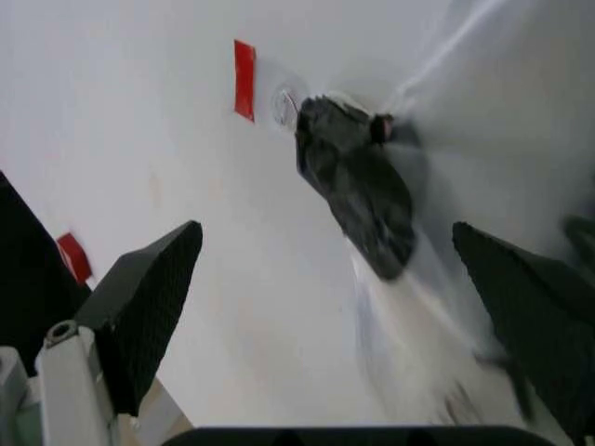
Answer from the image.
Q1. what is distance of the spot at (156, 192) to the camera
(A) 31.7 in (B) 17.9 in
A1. B

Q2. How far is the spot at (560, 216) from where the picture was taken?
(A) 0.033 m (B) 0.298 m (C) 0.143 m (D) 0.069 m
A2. C

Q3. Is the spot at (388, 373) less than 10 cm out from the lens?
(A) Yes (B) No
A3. B

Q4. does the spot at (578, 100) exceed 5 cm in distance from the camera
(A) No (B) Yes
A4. B

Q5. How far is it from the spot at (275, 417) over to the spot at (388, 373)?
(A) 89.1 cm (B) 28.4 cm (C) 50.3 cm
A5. B

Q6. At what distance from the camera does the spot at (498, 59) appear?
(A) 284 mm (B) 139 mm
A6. B

